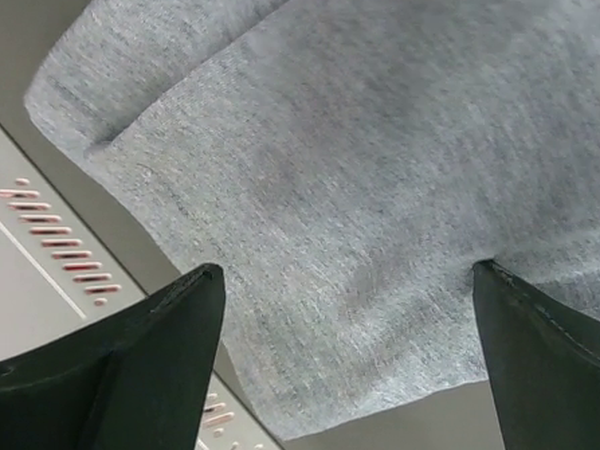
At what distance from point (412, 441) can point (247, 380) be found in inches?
2.82

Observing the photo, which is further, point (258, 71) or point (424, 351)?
point (424, 351)

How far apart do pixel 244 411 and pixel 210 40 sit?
180 millimetres

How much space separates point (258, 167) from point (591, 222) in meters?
0.094

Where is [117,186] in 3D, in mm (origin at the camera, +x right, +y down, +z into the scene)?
(-64, -14, 190)

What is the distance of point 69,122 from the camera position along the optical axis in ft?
0.605

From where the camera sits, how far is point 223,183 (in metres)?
0.170

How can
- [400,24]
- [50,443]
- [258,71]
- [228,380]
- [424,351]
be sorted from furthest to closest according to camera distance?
1. [228,380]
2. [424,351]
3. [258,71]
4. [400,24]
5. [50,443]

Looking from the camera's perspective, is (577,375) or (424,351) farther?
(424,351)

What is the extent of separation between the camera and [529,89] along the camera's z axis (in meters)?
0.114

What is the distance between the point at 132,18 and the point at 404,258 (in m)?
0.106

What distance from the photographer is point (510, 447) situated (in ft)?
0.380

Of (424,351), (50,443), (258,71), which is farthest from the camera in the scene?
(424,351)

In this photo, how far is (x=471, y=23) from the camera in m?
0.111

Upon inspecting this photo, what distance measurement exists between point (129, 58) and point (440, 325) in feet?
0.413

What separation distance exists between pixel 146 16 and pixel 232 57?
0.095 ft

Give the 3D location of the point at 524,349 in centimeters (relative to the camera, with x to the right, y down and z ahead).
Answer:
(4.6, 2.5, 10.4)

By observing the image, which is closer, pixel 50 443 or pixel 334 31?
pixel 50 443

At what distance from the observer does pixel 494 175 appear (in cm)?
12.8

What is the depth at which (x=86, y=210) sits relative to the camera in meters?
0.230

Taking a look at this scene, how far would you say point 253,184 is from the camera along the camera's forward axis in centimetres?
16.6

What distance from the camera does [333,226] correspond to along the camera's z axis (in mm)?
160

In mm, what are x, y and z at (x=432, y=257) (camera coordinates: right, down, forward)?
(38, 9, 149)
